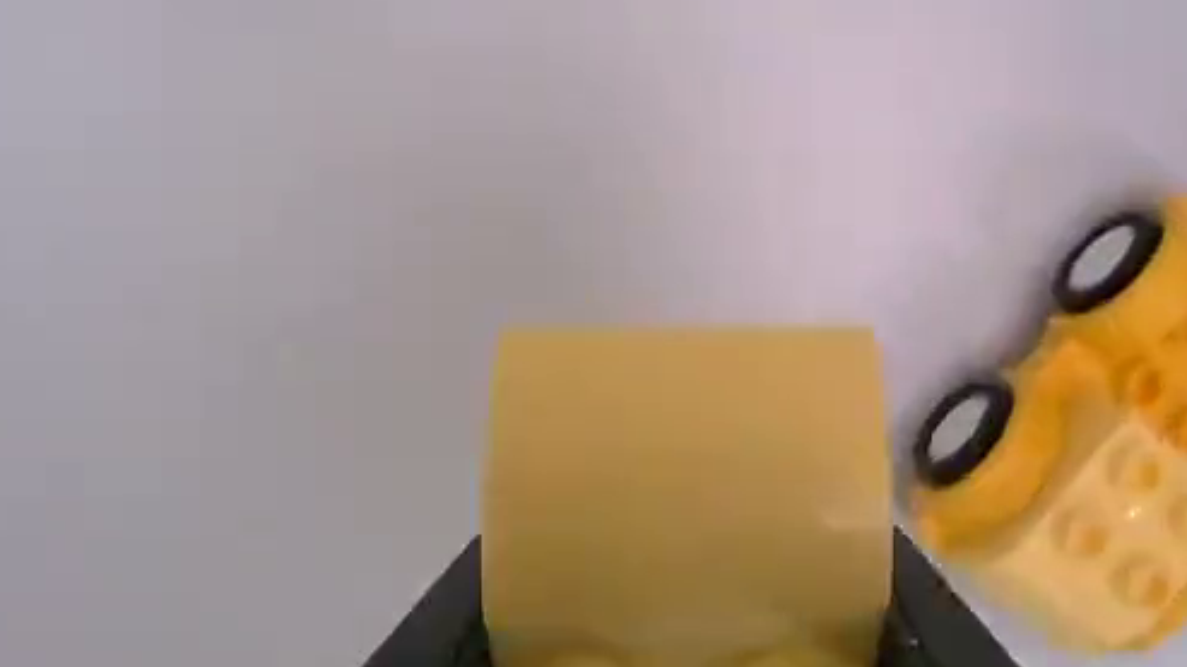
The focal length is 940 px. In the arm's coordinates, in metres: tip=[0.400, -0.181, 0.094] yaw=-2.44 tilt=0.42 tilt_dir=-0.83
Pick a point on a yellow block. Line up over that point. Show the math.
Yellow block: pixel (687, 480)
Where the gripper would land: (687, 576)
Error right in the picture ~ 0.001 m
Error up in the picture ~ 0.016 m
Picture right, in the arm's axes = (cos(yaw), sin(yaw)) = (cos(-2.44), sin(-2.44)) = (-0.764, -0.645)
Picture up, in the arm's axes = (-sin(yaw), cos(yaw)) = (0.645, -0.764)
Move = error right * picture right + error up * picture up = 0.001 * (-0.764, -0.645) + 0.016 * (0.645, -0.764) = (0.010, -0.013) m
Goal = tip + move = (0.400, -0.181) + (0.010, -0.013) = (0.410, -0.194) m
Distance to move = sqrt(0.010**2 + (-0.013)**2) = 0.016 m
Lined up before moving (within 0.02 m)? 0.016 < 0.02, so yes
